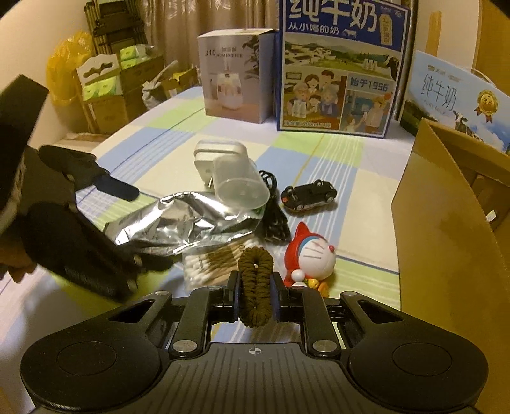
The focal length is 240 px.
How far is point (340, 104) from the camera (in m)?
0.366
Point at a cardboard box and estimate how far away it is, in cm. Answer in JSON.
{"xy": [454, 256], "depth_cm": 11.3}
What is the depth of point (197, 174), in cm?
32.9
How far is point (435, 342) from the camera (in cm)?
4.8
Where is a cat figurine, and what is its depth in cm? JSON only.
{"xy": [310, 258], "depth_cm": 18.3}
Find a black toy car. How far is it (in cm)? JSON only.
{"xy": [309, 196], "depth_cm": 26.5}
